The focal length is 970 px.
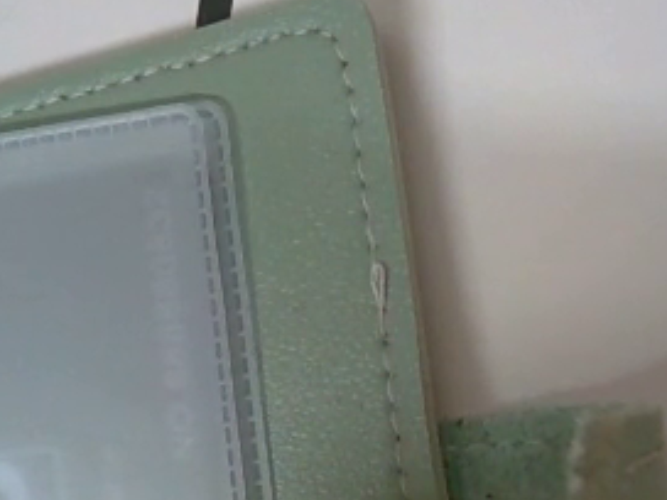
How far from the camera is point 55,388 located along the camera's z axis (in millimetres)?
98

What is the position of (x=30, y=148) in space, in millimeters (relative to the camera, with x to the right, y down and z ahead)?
(-32, -11, 104)

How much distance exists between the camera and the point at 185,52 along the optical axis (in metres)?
0.103

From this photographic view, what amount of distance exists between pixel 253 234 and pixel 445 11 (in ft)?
0.092

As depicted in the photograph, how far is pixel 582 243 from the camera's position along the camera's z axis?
3.53 inches

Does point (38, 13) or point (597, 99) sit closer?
point (597, 99)

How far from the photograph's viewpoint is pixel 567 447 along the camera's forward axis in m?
0.086

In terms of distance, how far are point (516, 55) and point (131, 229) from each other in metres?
0.041

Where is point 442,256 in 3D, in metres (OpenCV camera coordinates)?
(0.010, 0.001, 0.094)

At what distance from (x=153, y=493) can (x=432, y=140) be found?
1.74 inches

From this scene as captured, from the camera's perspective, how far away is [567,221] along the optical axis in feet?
0.297

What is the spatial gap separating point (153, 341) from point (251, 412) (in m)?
0.012

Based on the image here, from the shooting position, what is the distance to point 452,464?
89 millimetres

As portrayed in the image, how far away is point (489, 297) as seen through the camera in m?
0.092

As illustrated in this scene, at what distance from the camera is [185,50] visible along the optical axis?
0.103m

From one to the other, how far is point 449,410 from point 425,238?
17 mm

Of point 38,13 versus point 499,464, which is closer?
point 499,464

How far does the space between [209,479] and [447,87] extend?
4.4 cm

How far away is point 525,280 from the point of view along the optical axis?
3.59 inches

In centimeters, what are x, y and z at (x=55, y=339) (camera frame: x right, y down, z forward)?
(-2.9, 0.9, 9.9)
